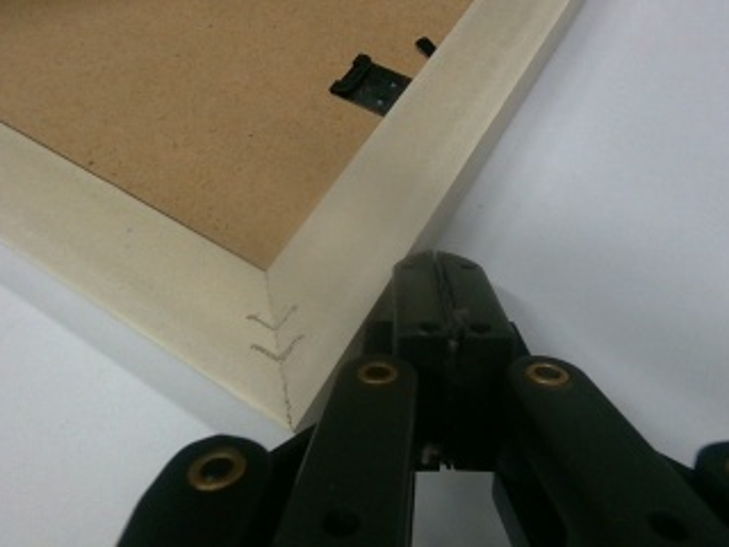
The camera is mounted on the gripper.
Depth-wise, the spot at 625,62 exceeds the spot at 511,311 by 3.0 centimetres.
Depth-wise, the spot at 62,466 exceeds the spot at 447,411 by 2.7 centimetres.
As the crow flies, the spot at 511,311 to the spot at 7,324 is 12.0 centimetres.
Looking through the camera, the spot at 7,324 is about 12.1 centimetres away.
